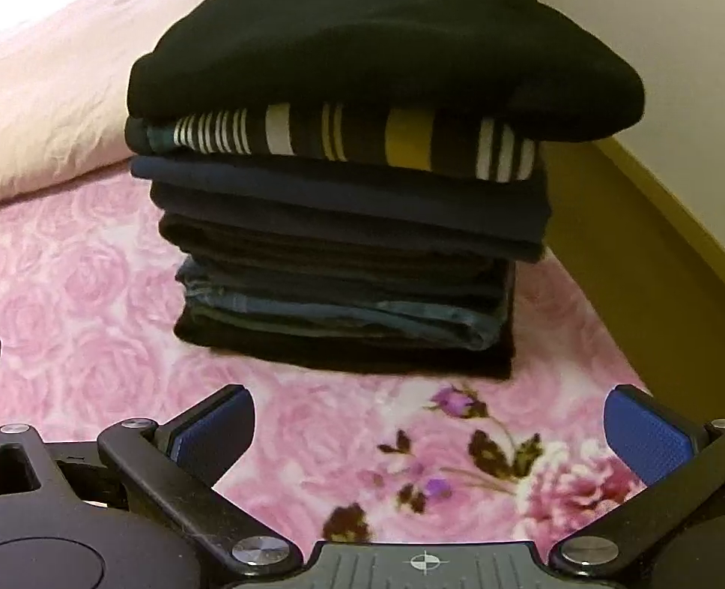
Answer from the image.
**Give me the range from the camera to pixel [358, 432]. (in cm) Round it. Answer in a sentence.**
In this image, the depth of pixel [358, 432] is roughly 50 centimeters.

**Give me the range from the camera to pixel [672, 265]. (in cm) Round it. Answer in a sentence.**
In this image, the depth of pixel [672, 265] is roughly 119 centimeters.

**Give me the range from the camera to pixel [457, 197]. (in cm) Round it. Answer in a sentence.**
In this image, the depth of pixel [457, 197] is roughly 39 centimeters.

